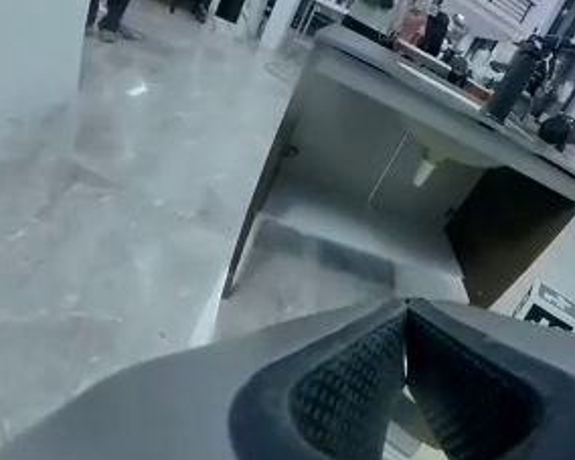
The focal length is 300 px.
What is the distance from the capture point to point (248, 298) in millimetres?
977

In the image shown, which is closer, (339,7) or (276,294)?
(276,294)

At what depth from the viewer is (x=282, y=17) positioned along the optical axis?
3052 mm

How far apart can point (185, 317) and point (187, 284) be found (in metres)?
0.105

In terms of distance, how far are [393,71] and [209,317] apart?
30.69 inches

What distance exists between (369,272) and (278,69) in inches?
92.69

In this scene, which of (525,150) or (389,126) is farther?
(389,126)

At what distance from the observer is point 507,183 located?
2.795 feet

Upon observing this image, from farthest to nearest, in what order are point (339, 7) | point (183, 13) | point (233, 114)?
point (183, 13)
point (339, 7)
point (233, 114)

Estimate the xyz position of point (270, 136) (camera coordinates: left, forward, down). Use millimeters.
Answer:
(114, 1741, -521)

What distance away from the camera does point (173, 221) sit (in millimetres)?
1098

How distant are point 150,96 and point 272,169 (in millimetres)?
1351

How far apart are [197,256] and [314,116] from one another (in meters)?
0.589

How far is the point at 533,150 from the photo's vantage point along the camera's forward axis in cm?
49.2

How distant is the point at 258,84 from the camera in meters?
2.300

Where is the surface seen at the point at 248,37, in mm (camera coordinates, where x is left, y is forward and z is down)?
(577, 3136, -2111)

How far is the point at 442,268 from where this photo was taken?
1.001m

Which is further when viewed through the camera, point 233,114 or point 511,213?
point 233,114

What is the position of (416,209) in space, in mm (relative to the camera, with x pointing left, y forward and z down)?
(-503, 1151, -66)

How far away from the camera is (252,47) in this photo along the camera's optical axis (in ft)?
10.020

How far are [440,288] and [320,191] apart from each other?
2.191 feet

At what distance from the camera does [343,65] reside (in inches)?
18.77

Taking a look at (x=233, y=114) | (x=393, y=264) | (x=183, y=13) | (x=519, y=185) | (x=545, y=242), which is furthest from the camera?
(x=183, y=13)
